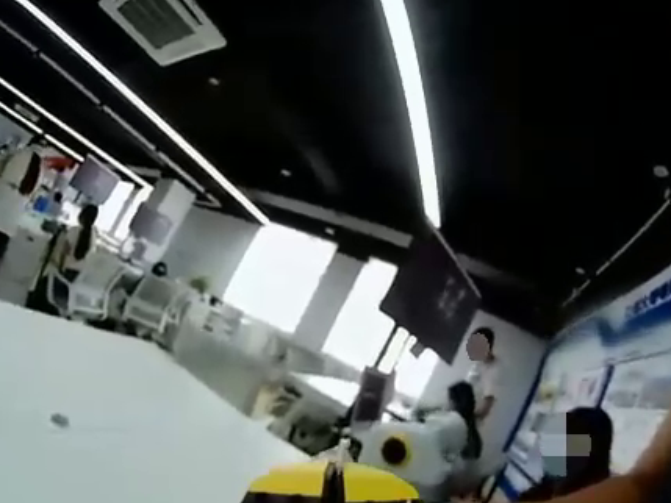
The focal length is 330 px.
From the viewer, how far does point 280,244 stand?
588.3 cm

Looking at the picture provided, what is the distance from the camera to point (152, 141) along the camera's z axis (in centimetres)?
485.3

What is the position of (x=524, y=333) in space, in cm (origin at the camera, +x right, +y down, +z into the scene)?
(268.4, 106.1, 403.6)

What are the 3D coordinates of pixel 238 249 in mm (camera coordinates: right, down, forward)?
(-1760, -73, 5888)

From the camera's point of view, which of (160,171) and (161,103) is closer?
(161,103)

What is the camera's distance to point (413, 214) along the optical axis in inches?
160.12

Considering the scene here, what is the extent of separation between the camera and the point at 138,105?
3.316 m

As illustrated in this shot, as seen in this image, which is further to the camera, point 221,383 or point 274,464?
point 221,383

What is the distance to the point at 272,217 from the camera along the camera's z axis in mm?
5955

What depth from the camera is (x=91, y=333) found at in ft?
2.901

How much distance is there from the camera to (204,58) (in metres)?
2.545

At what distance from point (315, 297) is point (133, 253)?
2.914m

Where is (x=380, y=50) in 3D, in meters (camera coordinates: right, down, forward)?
(0.304, -1.414, 1.985)

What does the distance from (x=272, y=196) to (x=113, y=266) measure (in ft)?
10.007

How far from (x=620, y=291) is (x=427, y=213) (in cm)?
201.2

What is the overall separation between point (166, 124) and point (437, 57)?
3435 mm

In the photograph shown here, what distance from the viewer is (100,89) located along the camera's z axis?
11.524 ft

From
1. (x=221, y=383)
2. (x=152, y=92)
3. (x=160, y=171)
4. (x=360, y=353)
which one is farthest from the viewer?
(x=160, y=171)

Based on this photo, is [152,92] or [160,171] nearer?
[152,92]

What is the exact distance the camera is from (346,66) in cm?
225.2

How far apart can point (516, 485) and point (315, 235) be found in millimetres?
4818

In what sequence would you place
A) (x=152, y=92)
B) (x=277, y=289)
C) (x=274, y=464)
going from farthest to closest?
(x=277, y=289)
(x=152, y=92)
(x=274, y=464)

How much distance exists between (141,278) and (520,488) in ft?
14.048
